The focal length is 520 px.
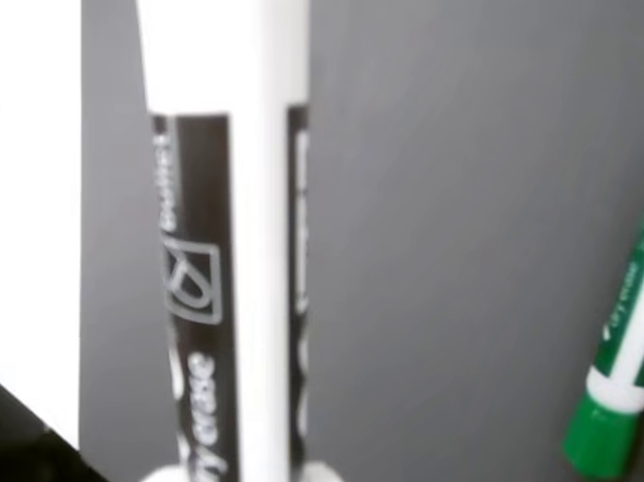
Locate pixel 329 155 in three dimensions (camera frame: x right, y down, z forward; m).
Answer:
(0.003, -0.035, 0.213)

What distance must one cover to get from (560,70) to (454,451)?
0.462 feet

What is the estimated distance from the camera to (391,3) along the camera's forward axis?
0.187 metres

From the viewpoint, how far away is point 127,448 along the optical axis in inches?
13.54

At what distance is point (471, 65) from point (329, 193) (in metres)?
0.071

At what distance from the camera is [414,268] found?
0.667ft

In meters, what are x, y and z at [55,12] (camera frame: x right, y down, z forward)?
(-0.157, -0.135, 0.290)

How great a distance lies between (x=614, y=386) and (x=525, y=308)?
39mm

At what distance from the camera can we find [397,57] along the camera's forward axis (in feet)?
0.623

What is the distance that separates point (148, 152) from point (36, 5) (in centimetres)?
12.9

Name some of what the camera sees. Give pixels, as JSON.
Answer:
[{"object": "barrel", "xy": [226, 234]}]

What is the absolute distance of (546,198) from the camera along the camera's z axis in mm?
175

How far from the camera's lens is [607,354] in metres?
0.154

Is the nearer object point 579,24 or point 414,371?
point 579,24

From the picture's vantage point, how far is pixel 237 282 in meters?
0.066

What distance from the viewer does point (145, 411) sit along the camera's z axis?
1.062 ft

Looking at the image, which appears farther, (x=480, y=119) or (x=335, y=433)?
(x=335, y=433)

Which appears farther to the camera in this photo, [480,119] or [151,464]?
[151,464]
